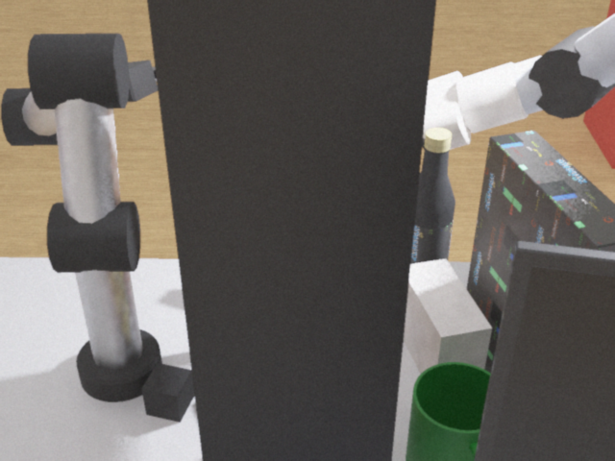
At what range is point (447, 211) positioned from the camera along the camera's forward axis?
0.94 metres

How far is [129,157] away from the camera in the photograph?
3.01 m

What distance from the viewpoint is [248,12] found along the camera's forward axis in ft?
1.33

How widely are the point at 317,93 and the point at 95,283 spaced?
438mm

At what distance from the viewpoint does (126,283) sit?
0.82m

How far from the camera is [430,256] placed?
0.97m

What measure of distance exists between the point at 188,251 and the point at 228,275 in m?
0.03

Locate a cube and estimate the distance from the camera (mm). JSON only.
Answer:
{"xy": [168, 392], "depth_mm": 828}

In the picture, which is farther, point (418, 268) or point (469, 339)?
point (418, 268)

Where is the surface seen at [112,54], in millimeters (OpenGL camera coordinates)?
(-179, 162, -711)

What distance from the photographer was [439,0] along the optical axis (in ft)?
14.89

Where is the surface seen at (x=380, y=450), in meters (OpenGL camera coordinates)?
(0.059, -0.180, -0.631)

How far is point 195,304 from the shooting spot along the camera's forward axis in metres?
0.51

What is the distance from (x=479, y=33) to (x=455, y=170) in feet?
4.85

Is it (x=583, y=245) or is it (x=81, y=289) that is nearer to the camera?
(x=583, y=245)

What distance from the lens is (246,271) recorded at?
0.50m

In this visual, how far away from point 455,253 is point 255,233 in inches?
81.89

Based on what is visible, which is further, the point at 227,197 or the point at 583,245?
the point at 583,245
